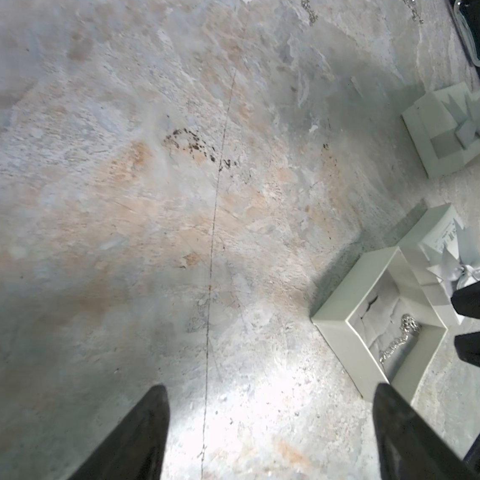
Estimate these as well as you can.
For the fingertips to be even with the box at (383, 263), the arm must advance 4.3 inches.
The arm's lateral step to align the jaws with the box at (383, 263) is 3.2 inches to the right.
